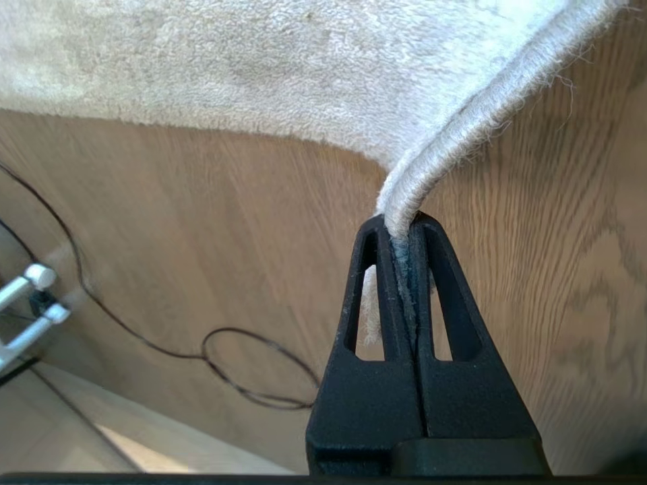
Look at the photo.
Question: How far are point column 552, row 348 and point column 134, row 193 from each other (meters)? Return JSON.
Answer: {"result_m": 0.590}

Question: Report the depth value at point column 596, row 259. (Unit: meters) Return JSON.
Answer: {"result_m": 0.367}

Question: Relative to the camera, is point column 134, row 193 nearer than point column 296, row 56? Return JSON.
Answer: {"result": false}

Question: What's the z-distance of point column 544, row 206 from the camera (meters)? Return JSON.
Answer: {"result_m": 0.360}

Question: Which one is farther, camera-wise: point column 265, row 372 or point column 472, row 220? Return JSON.
Answer: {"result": "point column 265, row 372"}

Question: Give the depth of point column 552, row 348 relative to the camera. (Unit: meters) Return JSON.
Answer: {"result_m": 0.461}

Question: Tell me the distance between point column 544, row 206 and point column 596, row 259. (Unit: meters) Return JSON.
Answer: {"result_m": 0.070}

Question: How much distance lies between point column 472, row 220 and point column 296, row 56, point to point (meters)? Return JSON.
Answer: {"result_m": 0.215}

